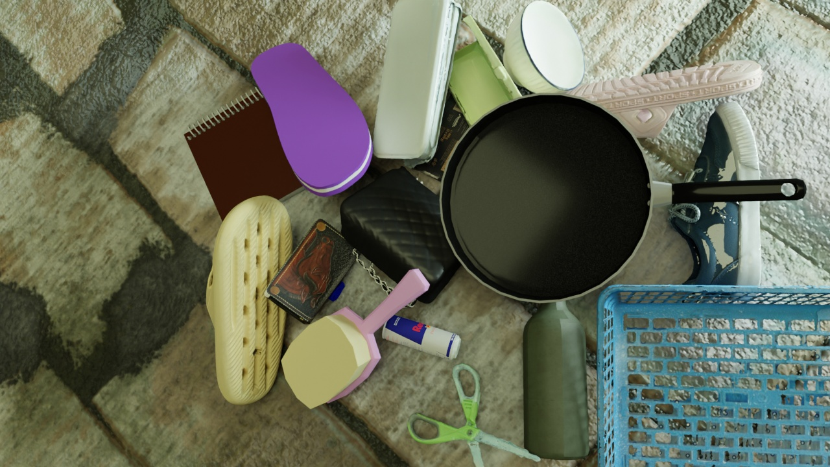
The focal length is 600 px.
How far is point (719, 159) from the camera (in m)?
0.639
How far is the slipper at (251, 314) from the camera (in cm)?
74.5
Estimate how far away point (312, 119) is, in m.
0.741
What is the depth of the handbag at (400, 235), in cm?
75.1
